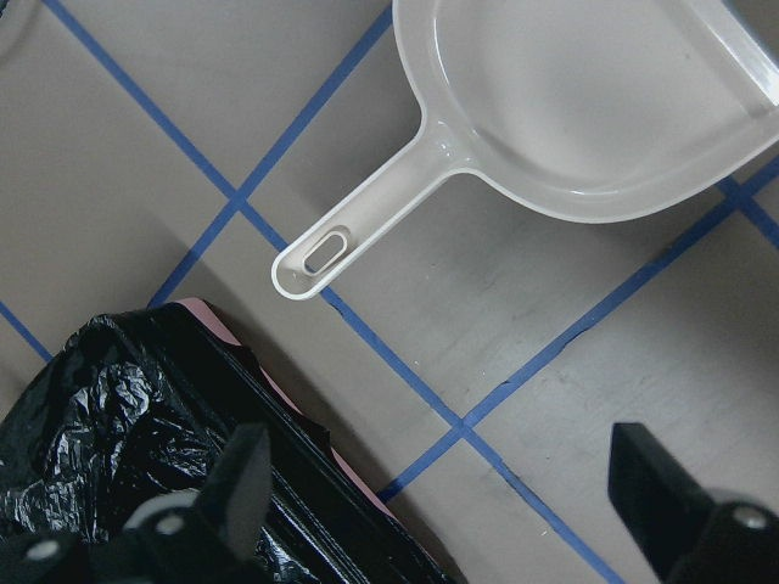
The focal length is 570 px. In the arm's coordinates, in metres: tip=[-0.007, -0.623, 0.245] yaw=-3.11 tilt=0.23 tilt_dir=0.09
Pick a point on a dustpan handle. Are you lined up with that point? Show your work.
Dustpan handle: pixel (365, 218)
Where the gripper would land: (506, 271)
Error right in the picture: about -0.073 m
Error up in the picture: about 0.042 m
Picture right, in the arm's axes = (cos(yaw), sin(yaw)) = (cos(-3.11), sin(-3.11)) = (-1.000, -0.032)
Picture up, in the arm's axes = (-sin(yaw), cos(yaw)) = (0.032, -1.000)
Move = error right * picture right + error up * picture up = -0.073 * (-1.000, -0.032) + 0.042 * (0.032, -1.000) = (0.074, -0.040) m
Goal = tip + move = (-0.007, -0.623) + (0.074, -0.040) = (0.067, -0.663) m
Distance to move = sqrt(0.074^2 + (-0.040)^2) = 0.084 m
Lined up (within 0.02 m)? 0.084 >= 0.02, so no
